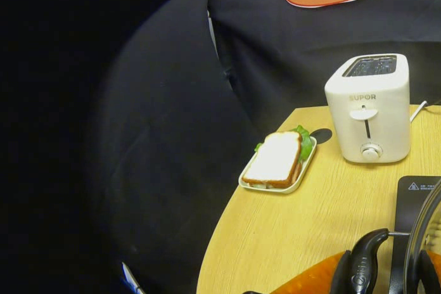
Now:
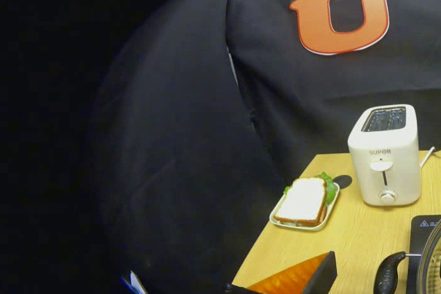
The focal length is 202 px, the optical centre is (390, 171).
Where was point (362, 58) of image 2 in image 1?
[351, 10]
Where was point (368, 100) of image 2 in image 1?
[354, 50]
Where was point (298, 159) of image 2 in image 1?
[274, 116]
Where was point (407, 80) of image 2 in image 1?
[399, 32]
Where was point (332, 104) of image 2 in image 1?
[314, 55]
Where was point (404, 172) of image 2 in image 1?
[391, 124]
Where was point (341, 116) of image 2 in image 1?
[323, 67]
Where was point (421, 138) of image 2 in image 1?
[412, 90]
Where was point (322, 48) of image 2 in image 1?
[307, 1]
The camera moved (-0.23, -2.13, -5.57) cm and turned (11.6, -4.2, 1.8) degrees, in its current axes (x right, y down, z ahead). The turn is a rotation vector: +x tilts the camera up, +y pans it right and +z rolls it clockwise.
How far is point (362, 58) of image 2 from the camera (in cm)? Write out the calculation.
Match in image 1: (351, 10)
Lens distortion: too large to triangulate
Depth by eye ~ 48.6 cm
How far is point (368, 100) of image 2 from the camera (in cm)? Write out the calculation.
Match in image 1: (354, 50)
Lens distortion: too large to triangulate
Depth by eye ~ 56.6 cm
